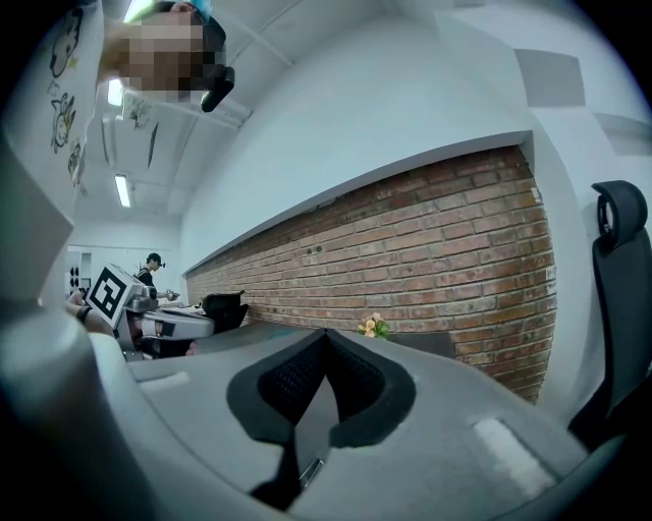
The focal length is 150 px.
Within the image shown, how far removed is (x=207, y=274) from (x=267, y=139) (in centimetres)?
212.9

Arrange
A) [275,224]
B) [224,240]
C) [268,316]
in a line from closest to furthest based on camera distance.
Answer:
[275,224] → [268,316] → [224,240]

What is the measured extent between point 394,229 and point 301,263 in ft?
1.807

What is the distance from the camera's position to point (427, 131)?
1.337 feet

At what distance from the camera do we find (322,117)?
0.672m

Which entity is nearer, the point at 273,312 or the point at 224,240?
the point at 273,312

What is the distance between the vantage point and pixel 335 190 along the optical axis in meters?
0.664

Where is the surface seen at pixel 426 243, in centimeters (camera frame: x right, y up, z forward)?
(39.6, 5.2, 54.5)

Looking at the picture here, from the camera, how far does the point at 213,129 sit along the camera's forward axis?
1.443 meters

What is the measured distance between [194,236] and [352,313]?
284.7 cm

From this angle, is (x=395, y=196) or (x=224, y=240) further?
(x=224, y=240)

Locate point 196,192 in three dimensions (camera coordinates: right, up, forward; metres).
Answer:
(-2.471, 1.222, 2.306)

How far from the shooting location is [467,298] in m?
0.451

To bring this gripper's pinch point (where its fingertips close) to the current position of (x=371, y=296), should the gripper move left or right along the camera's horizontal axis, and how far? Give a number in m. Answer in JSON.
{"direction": "right", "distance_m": 0.212}

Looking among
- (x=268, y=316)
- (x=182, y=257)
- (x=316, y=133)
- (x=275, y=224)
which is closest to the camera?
(x=316, y=133)

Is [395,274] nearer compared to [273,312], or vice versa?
[395,274]

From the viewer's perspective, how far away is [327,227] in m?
0.806

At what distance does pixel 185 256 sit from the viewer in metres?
2.697

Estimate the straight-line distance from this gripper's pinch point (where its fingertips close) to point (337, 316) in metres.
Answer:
0.709

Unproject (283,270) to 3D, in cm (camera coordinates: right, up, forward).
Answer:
(-27.9, -8.8, 99.7)

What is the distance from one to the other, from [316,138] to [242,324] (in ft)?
5.314

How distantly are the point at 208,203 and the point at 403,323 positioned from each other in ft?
7.932

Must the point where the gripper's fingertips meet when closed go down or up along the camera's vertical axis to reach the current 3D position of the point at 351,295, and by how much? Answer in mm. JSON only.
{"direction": "down", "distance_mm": 134}

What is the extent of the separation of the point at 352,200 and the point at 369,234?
0.190 metres

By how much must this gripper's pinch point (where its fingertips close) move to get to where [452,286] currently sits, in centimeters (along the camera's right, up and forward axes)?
(48.9, -6.0, 37.8)

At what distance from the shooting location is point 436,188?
515mm

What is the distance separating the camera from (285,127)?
0.843 metres
